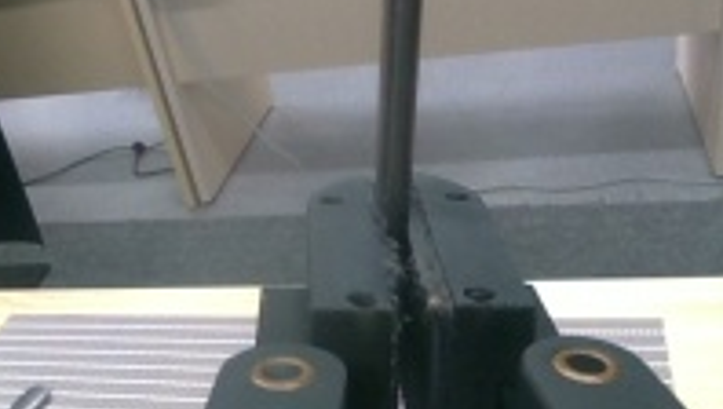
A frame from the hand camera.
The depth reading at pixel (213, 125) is 2.02 m.
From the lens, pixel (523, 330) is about 0.08 m away.
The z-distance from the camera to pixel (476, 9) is 1.61 m.
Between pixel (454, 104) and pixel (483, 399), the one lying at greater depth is pixel (454, 104).
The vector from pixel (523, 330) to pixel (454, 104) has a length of 2.19 m.
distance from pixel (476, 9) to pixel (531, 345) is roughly 1.60 m
